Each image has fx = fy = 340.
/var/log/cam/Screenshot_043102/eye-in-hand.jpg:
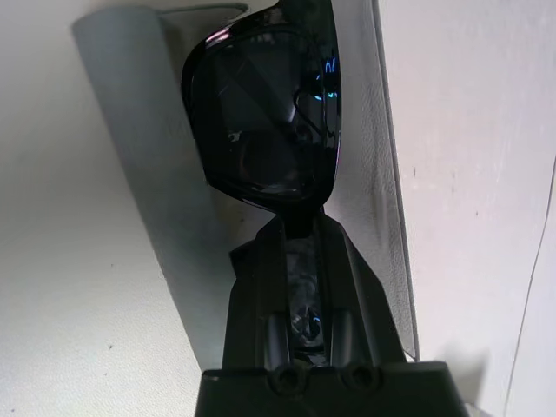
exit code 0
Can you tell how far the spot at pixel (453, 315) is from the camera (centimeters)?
24.4 cm

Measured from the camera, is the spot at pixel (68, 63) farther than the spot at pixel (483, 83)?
Nope

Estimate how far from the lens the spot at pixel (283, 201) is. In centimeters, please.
12.4 cm

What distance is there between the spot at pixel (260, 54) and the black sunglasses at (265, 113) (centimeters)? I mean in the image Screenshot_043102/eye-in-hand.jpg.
1.9 cm

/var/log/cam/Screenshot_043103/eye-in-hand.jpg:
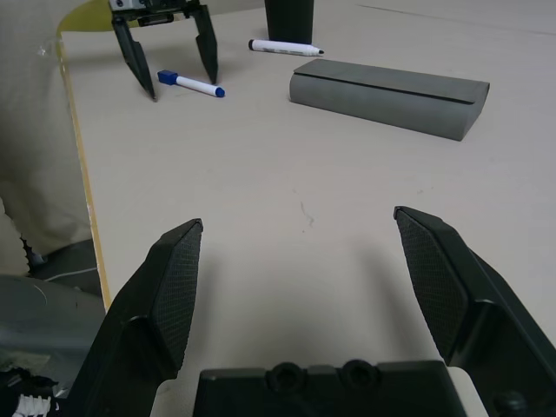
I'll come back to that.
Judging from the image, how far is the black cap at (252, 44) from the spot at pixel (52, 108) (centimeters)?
84.5 cm

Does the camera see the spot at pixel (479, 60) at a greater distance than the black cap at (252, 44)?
Nope

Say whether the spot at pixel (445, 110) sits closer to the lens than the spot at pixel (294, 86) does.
Yep

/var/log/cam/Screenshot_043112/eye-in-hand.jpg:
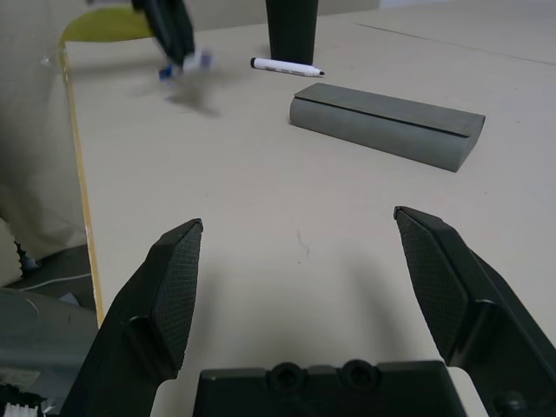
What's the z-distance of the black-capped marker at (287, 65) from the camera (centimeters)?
44.8 cm

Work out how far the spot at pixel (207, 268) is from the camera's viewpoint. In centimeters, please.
19.2 cm

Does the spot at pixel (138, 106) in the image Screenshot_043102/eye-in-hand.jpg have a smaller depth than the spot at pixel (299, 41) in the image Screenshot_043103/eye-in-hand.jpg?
Yep

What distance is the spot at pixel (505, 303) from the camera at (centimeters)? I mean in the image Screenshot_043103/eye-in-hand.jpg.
7.5 cm

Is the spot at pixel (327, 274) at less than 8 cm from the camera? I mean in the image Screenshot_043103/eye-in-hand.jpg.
Nope

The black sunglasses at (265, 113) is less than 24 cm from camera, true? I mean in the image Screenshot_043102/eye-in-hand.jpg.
Yep

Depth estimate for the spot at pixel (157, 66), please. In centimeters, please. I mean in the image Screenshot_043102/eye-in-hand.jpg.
12.1 cm

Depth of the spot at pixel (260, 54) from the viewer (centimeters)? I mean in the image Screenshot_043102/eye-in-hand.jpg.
11.3 cm

